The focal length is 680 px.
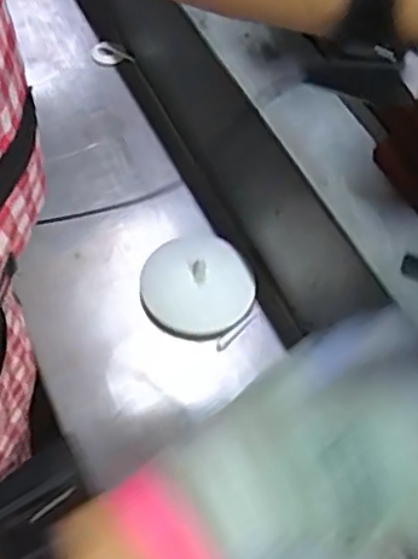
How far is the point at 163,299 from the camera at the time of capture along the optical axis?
2.428 ft

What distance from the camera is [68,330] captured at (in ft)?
2.42

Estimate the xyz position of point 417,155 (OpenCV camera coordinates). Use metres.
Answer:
(0.193, -0.115, 0.615)

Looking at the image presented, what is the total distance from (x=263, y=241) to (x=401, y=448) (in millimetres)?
483

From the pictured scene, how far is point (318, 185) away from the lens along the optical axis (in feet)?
2.01

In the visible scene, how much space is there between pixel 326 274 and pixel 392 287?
93 mm

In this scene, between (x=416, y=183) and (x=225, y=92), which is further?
(x=225, y=92)

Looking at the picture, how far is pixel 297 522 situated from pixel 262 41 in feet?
1.81

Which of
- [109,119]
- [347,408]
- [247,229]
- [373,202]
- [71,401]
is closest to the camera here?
[347,408]

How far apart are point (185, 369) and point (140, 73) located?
0.44 m

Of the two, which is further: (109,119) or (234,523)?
(109,119)

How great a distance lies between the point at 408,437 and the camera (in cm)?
27.1

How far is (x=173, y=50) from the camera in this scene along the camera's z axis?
0.79 meters

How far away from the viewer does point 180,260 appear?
751 millimetres

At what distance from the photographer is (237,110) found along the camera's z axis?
69.3 centimetres

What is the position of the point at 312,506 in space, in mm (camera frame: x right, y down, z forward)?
(41, 88, 271)

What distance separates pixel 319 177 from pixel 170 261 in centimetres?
21.4

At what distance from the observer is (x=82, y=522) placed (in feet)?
0.94

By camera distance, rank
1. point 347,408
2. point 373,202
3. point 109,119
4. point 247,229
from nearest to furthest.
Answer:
point 347,408, point 373,202, point 247,229, point 109,119

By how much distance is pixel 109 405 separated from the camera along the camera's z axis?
0.69 metres

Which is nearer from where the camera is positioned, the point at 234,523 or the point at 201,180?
the point at 234,523

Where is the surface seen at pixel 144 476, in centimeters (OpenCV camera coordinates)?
(-2.7, 8.1, 29.0)

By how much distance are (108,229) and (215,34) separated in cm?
25.8
